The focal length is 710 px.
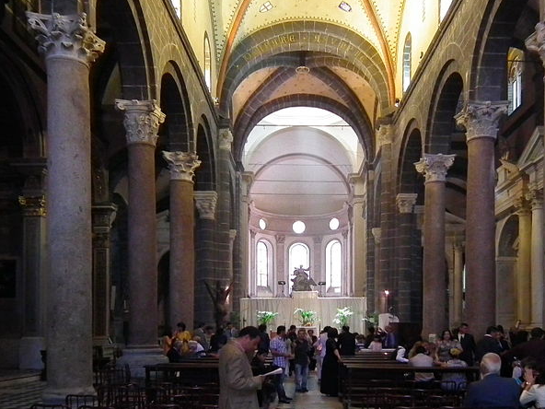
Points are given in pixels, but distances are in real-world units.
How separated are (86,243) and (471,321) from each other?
296 inches

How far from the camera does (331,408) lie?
12482mm

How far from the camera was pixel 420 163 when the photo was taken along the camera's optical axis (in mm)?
18003

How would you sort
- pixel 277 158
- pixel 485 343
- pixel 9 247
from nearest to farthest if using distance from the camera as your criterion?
pixel 485 343 → pixel 9 247 → pixel 277 158

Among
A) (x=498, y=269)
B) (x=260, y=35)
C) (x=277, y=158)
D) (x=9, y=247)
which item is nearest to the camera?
(x=9, y=247)

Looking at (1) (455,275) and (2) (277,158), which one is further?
(2) (277,158)

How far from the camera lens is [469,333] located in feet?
42.3

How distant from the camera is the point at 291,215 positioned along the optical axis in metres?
51.1

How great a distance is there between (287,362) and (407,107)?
951 cm

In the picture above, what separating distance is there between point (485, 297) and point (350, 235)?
3193 cm

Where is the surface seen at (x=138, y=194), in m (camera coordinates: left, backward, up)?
(2.62, -14.10, 0.19)

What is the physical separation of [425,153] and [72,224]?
10797mm

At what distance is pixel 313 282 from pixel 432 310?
23180 millimetres

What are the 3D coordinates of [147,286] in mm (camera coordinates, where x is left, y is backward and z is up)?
(2413, -13882, -1581)

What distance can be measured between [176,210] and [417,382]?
29.9ft

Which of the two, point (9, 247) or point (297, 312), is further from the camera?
point (297, 312)

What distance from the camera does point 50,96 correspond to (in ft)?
31.7

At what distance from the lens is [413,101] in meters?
21.0

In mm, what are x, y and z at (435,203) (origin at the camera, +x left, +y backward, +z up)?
(-4076, -17580, 36)

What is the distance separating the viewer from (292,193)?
163ft

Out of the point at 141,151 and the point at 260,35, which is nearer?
the point at 141,151

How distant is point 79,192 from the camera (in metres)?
9.54

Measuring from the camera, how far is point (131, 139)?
14153 millimetres
